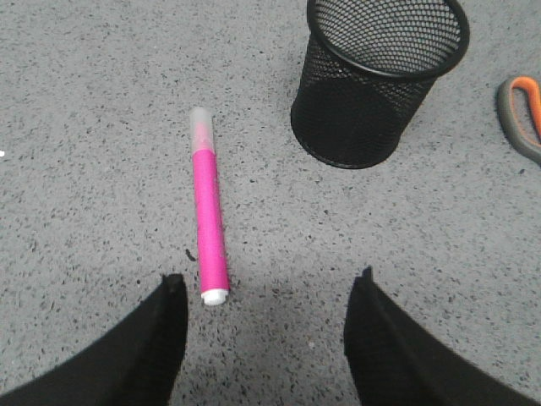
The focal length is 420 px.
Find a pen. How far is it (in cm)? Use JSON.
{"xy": [208, 217], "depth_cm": 24.9}
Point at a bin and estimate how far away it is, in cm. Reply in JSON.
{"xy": [377, 75], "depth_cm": 20.6}
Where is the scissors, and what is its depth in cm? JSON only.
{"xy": [522, 109], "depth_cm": 32.4}
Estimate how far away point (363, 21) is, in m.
0.26
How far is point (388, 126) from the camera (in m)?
0.25
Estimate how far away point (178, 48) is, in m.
0.32
